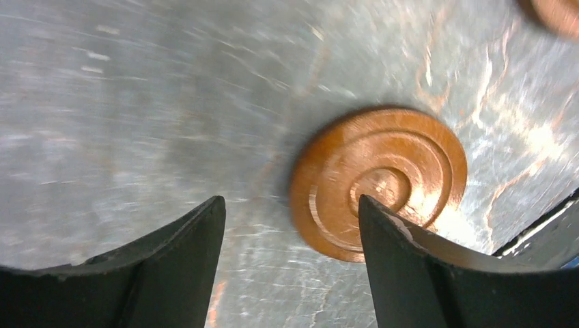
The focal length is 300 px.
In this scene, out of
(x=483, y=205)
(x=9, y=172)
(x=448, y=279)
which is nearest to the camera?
(x=448, y=279)

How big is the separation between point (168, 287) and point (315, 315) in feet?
0.64

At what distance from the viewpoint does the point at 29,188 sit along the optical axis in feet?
0.55

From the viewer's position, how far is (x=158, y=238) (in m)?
0.09

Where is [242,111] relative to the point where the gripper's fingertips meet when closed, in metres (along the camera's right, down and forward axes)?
(-0.025, -0.047, 0.007)

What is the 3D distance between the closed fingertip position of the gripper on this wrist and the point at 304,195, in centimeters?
2.6

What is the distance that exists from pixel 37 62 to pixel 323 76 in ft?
0.44

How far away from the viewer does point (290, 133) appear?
0.17 meters

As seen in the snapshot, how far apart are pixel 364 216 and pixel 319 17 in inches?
3.76

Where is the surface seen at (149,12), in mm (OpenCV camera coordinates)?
(-64, -68, 131)

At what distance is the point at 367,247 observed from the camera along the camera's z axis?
13.2 centimetres

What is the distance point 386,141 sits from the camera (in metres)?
0.16

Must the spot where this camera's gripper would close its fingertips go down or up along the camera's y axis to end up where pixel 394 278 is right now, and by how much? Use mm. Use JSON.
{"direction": "down", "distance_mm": 19}

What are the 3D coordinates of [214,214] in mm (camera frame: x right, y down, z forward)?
(-35, 22, 129)

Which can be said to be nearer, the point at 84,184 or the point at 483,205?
the point at 84,184

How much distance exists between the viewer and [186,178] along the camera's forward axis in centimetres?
17.3

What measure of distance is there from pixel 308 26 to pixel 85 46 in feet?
0.34

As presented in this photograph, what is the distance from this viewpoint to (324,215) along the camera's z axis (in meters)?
0.18

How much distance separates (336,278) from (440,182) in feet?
0.35

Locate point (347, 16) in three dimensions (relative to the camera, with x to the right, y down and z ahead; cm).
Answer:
(2.5, -7.0, 13.9)

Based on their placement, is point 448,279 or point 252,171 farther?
point 252,171

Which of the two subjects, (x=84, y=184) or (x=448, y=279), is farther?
(x=84, y=184)

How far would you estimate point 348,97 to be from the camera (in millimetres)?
158

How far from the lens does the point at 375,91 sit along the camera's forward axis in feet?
0.52

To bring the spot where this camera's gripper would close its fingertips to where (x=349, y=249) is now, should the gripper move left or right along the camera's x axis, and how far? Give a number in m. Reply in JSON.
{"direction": "right", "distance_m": 0.039}

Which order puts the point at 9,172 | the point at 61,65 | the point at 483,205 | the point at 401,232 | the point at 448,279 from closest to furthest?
the point at 448,279, the point at 401,232, the point at 61,65, the point at 9,172, the point at 483,205

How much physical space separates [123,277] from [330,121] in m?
0.13
